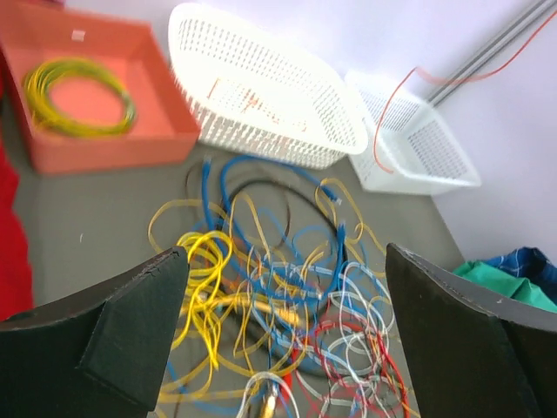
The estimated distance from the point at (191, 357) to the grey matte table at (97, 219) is 18 centimeters.
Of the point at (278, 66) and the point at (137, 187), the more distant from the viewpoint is the point at (278, 66).
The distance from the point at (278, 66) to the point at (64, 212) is 47 centimeters.
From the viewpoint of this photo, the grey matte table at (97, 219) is 36 centimeters away.
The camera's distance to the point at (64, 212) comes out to 35 centimeters.
